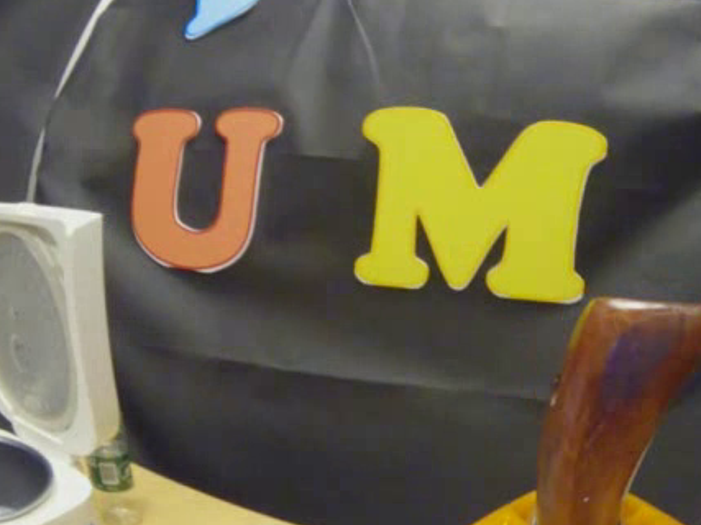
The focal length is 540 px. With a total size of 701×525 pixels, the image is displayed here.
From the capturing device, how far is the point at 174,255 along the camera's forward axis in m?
0.883

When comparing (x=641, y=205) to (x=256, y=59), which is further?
(x=256, y=59)

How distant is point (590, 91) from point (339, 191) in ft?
1.409

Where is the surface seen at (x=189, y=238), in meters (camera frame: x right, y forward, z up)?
(-0.285, 0.879, 0.047)

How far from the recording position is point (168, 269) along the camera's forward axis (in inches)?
34.73

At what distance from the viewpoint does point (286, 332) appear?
0.844 meters

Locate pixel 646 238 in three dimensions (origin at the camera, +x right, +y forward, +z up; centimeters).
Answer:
(42.8, 68.7, 4.4)

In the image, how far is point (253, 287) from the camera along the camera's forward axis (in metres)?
0.854

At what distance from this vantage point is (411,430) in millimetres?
809

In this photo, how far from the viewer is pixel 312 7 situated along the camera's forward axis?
2.839ft

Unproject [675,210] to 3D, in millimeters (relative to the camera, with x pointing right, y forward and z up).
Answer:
(469, 667, 94)

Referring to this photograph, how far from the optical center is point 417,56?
809 mm

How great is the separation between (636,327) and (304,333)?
780 mm

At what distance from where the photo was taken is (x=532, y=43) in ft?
2.468

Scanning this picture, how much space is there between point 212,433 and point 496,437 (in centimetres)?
49.0

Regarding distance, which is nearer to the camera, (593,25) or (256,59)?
(593,25)

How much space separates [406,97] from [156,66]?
52.4 centimetres

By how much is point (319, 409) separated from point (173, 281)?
346mm

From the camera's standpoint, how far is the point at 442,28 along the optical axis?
798mm

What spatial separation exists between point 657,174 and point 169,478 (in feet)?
3.384

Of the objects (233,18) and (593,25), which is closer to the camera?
(593,25)
